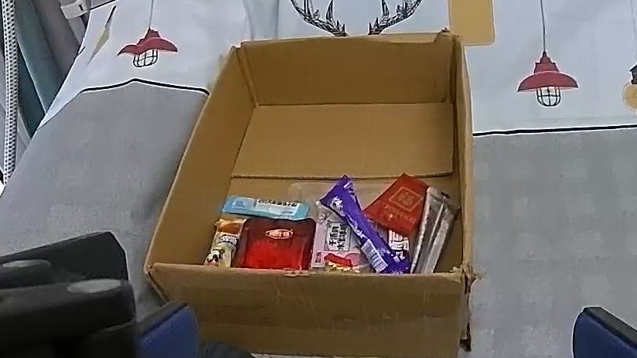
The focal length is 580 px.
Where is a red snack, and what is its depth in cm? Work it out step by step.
Position in the image: (268, 242)
Opposite edges: (239, 242), (312, 244)
Span in pixels = √((312 - 239)² + (244 - 242)²) = 73 px
True span ≈ 7.6 cm
Depth = focal length × true span / span in pixels = 580 × 7.6 / 73 = 60.4 cm
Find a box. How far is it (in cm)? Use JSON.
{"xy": [294, 113], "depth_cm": 73.9}
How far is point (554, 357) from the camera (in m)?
0.511
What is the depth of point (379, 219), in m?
0.594
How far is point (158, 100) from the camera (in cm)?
61.2
